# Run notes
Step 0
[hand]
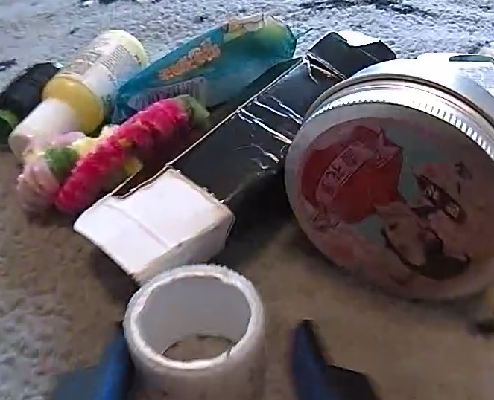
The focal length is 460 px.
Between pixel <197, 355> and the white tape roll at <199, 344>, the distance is 0.004 metres.
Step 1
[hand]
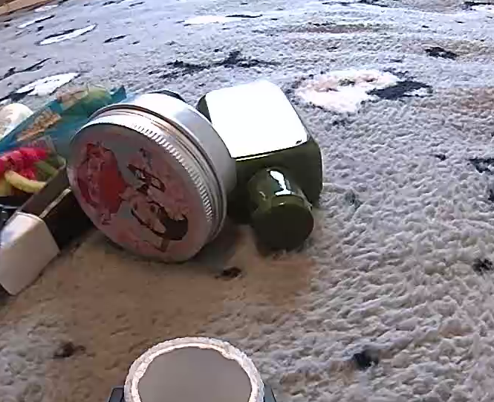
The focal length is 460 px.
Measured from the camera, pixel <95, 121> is 0.160 metres away.
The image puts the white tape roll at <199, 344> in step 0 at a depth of 0.120 metres.
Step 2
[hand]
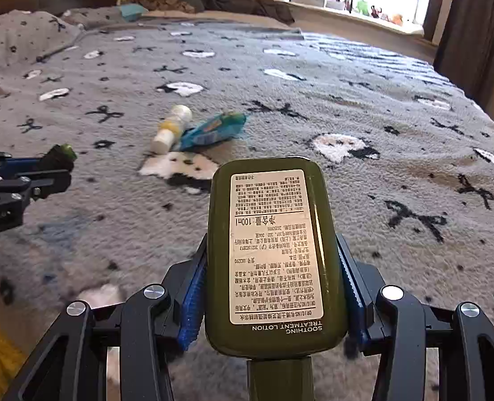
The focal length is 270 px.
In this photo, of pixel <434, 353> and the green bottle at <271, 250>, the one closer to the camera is the green bottle at <271, 250>.
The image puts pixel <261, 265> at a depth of 0.093 metres.
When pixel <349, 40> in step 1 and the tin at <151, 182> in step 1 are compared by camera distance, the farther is pixel <349, 40> in step 1.
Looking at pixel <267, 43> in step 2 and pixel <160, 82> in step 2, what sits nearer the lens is pixel <160, 82> in step 2.
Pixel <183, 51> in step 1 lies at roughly 0.424 metres from the camera.
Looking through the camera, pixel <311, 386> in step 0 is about 0.093 metres away.
